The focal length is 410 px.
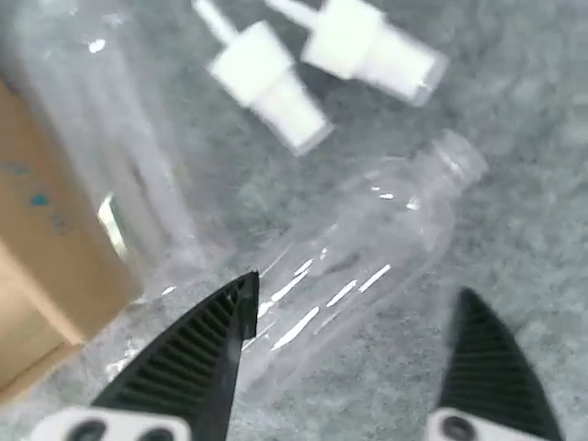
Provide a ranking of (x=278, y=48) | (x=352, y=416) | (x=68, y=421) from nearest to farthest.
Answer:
(x=68, y=421) < (x=278, y=48) < (x=352, y=416)

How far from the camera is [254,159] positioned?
6.28 inches

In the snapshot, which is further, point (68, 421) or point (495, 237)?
point (495, 237)

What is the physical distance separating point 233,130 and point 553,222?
125 mm

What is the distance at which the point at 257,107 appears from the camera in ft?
0.479

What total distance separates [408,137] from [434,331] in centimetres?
8.0

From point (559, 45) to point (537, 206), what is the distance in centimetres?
5.5

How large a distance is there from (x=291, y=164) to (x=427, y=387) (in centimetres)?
11.2

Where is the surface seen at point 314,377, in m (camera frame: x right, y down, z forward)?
(0.006, 0.069, 0.184)

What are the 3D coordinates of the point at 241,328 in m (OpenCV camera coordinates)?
(-0.017, 0.030, 0.117)

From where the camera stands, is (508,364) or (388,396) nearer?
(508,364)

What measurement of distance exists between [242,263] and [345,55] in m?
0.090

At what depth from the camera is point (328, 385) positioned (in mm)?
185

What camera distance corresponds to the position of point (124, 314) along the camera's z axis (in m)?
0.188

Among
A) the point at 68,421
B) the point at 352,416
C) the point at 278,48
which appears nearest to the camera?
the point at 68,421

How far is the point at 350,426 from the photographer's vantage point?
7.46 inches

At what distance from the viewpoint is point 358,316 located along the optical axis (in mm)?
174

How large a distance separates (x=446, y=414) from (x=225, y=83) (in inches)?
4.64

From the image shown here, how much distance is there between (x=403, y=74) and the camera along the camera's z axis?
145mm

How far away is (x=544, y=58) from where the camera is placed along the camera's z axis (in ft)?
0.458

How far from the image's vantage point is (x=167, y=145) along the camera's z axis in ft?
0.533

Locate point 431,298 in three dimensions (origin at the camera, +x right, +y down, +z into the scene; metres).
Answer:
(0.052, 0.031, 0.168)
